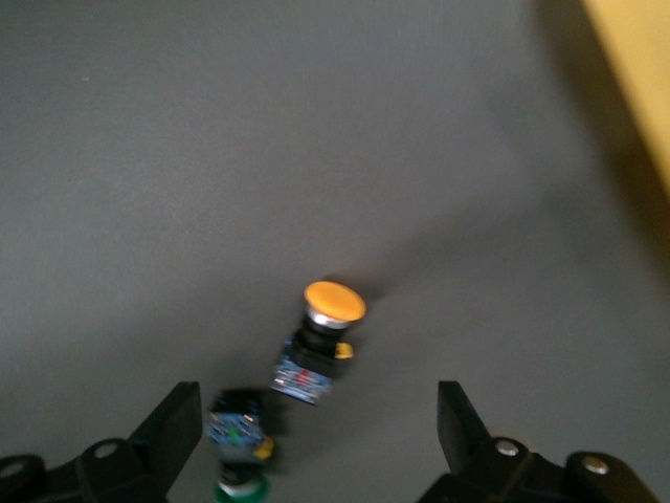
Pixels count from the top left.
The estimate for the length of the yellow button located at (336, 301) is 40 millimetres.
The distance between the lens and the yellow button located at (336, 301) is 255 millimetres.
